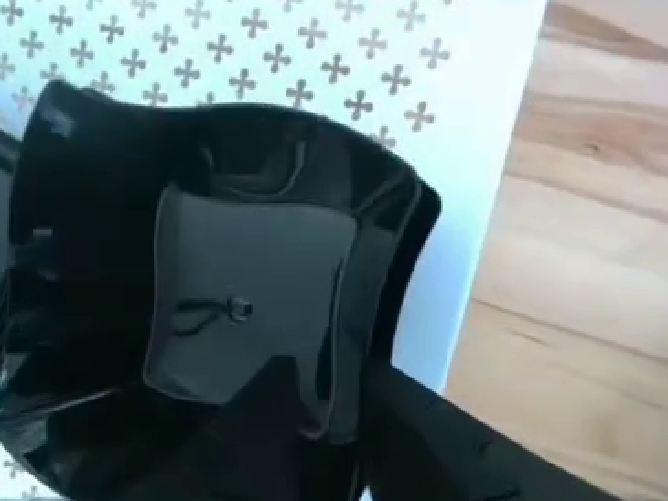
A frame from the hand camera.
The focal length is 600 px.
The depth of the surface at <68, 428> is 4.9 inches.
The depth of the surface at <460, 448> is 2.8 inches.
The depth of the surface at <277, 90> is 6.3 inches.
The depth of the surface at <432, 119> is 6.2 inches.
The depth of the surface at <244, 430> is 2.9 inches.
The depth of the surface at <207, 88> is 6.5 inches.
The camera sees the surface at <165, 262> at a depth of 5.0 inches.
